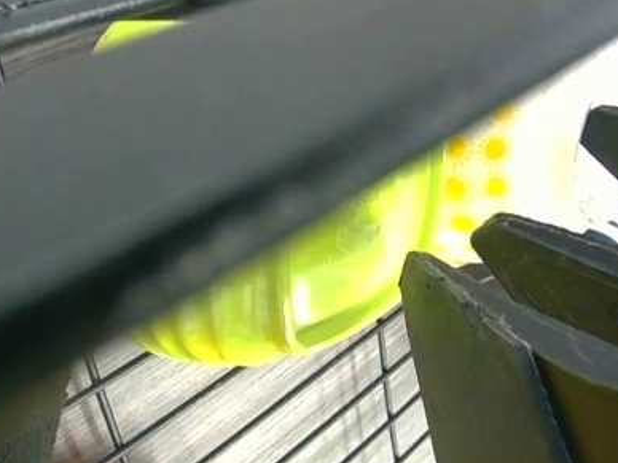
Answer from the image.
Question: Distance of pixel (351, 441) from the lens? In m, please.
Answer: Estimated at 0.317 m.

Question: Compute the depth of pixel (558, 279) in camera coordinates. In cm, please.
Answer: Looks like 15.1 cm.

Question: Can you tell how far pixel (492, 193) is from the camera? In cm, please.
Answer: It's 20.1 cm away.

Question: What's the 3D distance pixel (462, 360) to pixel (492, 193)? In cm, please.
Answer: Close to 10.4 cm.

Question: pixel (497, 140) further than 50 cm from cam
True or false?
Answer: False

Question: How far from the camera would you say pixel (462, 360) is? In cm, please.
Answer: Estimated at 10.9 cm.

